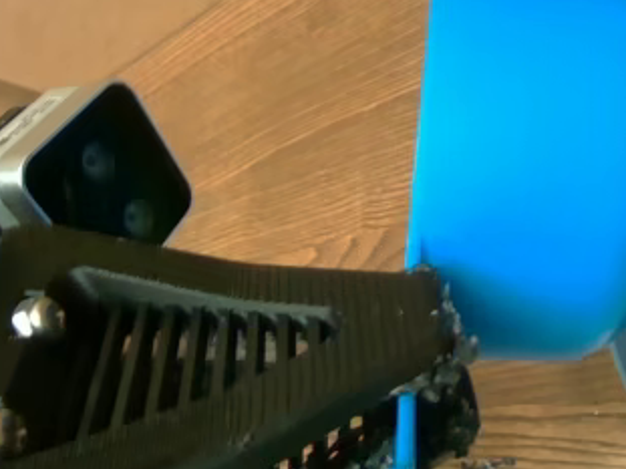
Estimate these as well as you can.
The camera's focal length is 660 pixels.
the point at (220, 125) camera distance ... 58.4 cm
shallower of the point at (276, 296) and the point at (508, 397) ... The point at (276, 296)
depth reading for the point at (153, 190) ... 18.1 cm
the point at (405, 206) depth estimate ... 42.4 cm
